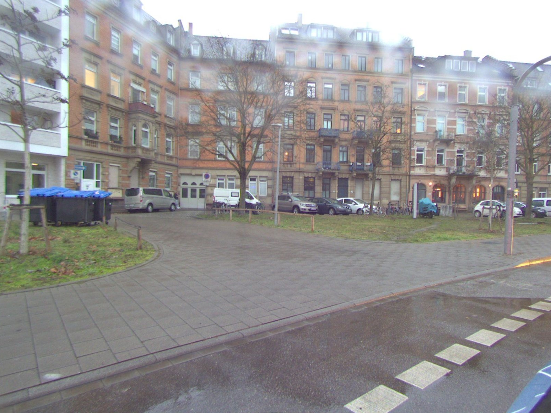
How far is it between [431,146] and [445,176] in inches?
148

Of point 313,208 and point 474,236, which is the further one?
point 313,208

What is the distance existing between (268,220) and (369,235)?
702cm

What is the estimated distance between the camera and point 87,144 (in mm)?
26208

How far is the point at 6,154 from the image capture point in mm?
22238

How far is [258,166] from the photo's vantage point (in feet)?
124

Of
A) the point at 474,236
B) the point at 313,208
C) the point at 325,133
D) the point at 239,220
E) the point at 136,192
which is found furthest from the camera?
the point at 325,133

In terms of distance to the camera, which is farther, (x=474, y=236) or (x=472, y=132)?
(x=472, y=132)

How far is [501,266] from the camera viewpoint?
332 inches

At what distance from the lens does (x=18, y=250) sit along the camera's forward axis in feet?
24.2

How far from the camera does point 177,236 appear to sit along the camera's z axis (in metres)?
11.7

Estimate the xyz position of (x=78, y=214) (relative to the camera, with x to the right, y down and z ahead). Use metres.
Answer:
(-7.96, 0.29, 13.83)

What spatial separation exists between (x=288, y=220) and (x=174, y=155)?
20.5 metres

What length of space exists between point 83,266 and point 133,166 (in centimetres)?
2530

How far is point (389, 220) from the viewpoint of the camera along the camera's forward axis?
21.2 metres

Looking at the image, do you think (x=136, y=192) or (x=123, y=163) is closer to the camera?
(x=136, y=192)

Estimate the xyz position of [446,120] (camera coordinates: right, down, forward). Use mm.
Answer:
(20200, -9794, 40393)

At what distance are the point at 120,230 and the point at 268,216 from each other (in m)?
10.3

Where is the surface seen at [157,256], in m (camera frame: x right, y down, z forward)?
(-2.72, 1.11, 7.89)

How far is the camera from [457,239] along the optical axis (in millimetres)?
12528

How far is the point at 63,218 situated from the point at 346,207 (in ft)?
58.9

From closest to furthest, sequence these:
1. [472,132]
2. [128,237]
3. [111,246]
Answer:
[111,246], [128,237], [472,132]

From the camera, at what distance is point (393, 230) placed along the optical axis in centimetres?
1521
